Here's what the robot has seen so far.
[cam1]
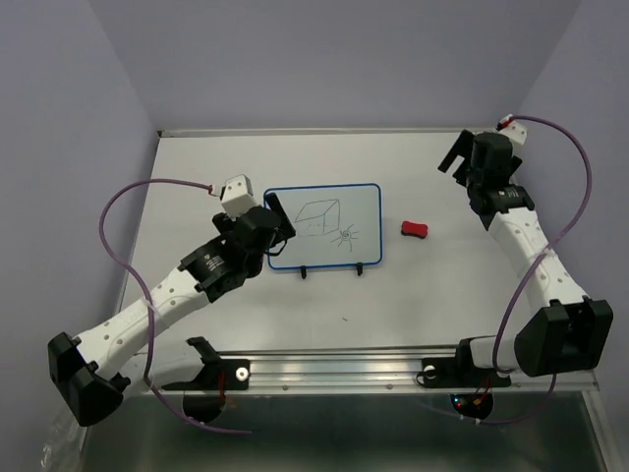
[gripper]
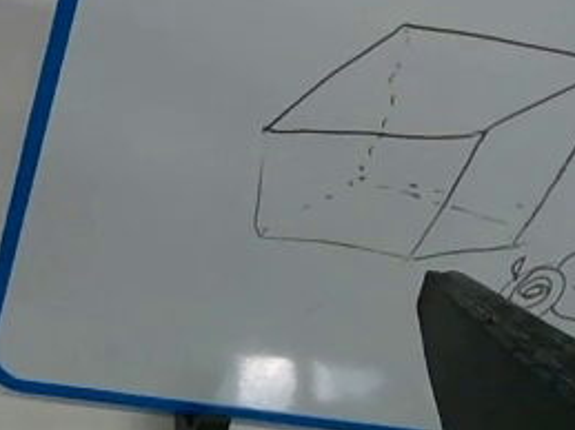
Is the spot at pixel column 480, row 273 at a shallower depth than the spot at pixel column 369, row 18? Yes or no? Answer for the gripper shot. no
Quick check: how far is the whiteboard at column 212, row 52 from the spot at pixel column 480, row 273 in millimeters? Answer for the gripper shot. about 144 millimeters
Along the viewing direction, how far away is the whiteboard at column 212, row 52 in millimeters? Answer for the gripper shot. about 272 millimeters
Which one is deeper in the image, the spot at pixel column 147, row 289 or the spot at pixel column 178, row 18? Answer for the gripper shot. the spot at pixel column 147, row 289
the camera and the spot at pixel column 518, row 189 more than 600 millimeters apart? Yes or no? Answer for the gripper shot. no
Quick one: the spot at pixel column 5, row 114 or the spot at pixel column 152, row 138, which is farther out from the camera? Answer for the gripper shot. the spot at pixel column 5, row 114
